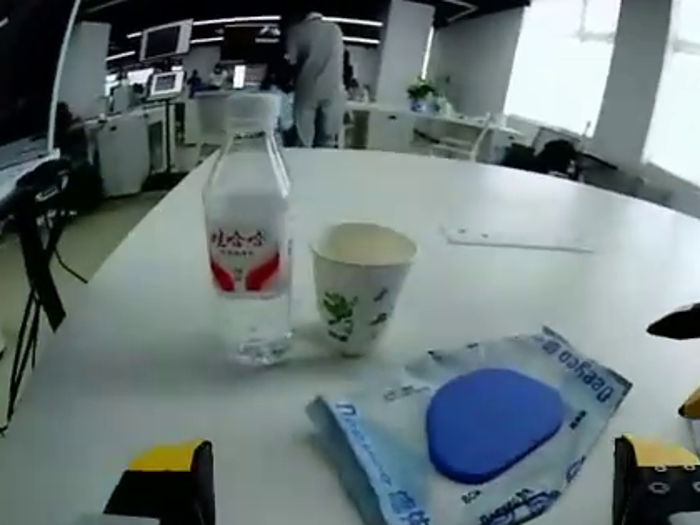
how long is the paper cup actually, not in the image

I'd put the paper cup at 9.4 centimeters.

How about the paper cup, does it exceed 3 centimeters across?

yes

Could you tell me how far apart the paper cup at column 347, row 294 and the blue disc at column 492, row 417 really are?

Around 12.3 centimeters.

